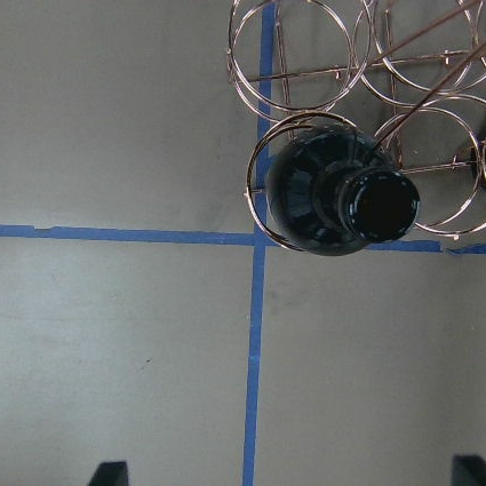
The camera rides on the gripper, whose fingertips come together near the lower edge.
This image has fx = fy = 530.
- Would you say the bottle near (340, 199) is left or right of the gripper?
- Right.
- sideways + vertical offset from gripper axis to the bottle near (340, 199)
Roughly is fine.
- 1 inch to the right, 3 inches up.
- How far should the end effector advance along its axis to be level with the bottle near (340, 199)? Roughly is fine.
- 2 inches.
